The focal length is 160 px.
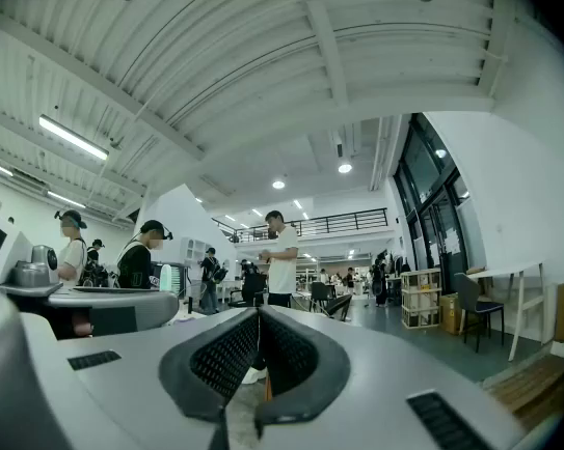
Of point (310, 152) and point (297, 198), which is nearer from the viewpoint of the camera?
point (310, 152)

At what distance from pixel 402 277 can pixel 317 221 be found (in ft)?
16.034

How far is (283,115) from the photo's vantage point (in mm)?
1514

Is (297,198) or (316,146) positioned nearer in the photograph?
(316,146)

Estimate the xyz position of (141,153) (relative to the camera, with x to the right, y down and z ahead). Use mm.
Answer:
(-2144, -1139, 1751)

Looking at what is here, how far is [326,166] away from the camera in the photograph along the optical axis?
21.539ft

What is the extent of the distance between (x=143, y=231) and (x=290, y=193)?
6914mm

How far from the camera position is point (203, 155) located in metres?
1.914

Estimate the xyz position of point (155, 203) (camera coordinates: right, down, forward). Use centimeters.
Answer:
(-250.8, -44.2, 252.1)

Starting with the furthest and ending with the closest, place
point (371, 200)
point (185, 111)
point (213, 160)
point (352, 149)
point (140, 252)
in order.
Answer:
1. point (371, 200)
2. point (352, 149)
3. point (213, 160)
4. point (185, 111)
5. point (140, 252)

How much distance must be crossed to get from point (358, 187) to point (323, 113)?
6.189 meters

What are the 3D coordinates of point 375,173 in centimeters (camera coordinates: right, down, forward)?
(372.1, -201.4, 569.1)

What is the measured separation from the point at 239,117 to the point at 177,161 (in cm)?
132.3

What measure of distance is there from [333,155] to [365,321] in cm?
572.9

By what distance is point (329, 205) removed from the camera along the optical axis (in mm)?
7203

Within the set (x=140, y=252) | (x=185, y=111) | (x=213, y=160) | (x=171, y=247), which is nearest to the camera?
(x=140, y=252)

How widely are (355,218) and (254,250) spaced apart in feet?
14.974

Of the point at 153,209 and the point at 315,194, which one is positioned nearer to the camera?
the point at 153,209

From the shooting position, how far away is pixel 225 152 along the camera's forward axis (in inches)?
69.36

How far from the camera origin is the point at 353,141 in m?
4.859

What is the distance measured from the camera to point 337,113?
1.330 meters

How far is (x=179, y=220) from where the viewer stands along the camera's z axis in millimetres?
3464

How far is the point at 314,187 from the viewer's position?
719.1cm
